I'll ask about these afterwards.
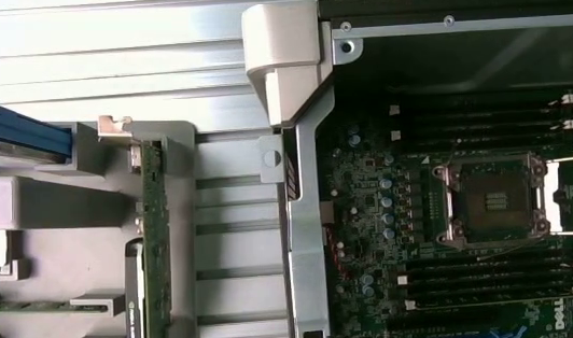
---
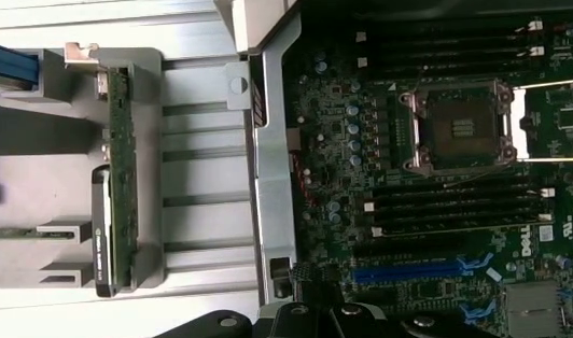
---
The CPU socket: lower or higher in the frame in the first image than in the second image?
lower
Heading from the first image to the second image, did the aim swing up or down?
down
